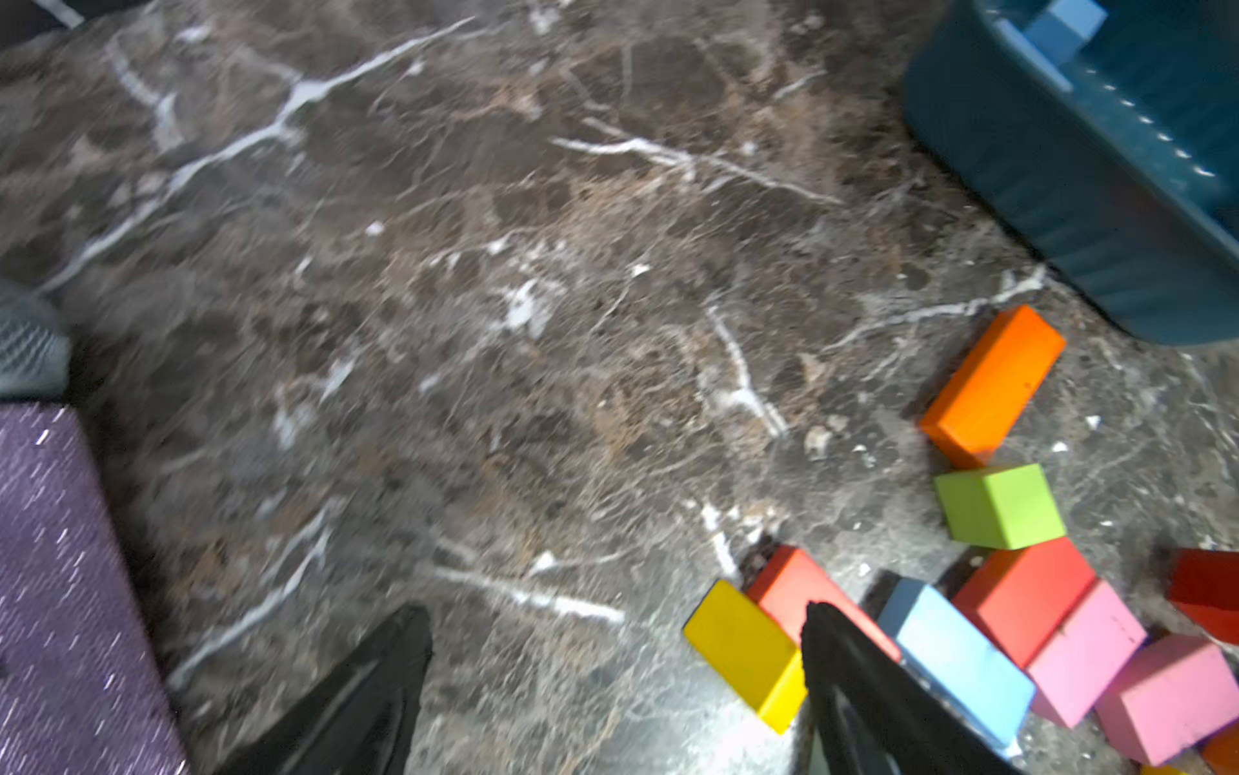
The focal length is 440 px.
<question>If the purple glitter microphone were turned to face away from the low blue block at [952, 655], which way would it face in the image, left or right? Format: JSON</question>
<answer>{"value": "left"}</answer>
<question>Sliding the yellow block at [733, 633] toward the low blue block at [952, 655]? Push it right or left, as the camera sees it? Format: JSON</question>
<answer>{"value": "right"}</answer>
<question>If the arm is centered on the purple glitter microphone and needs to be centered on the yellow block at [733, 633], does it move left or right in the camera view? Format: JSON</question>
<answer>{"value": "right"}</answer>
